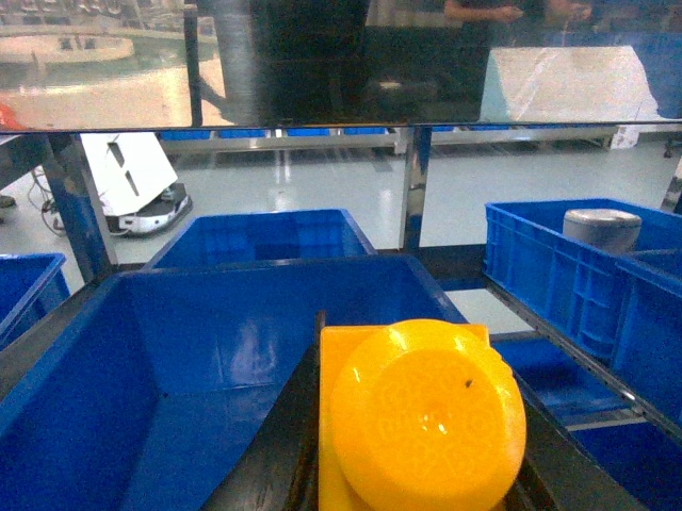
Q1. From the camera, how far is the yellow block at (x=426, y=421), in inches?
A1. 2.5

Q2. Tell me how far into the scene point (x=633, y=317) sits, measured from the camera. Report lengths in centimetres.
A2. 57.0

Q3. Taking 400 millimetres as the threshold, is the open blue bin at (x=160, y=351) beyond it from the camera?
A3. Yes

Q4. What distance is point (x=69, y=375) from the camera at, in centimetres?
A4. 36.9

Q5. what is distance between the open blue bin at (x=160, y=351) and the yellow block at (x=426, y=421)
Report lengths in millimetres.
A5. 553

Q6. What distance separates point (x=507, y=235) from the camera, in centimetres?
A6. 90.6

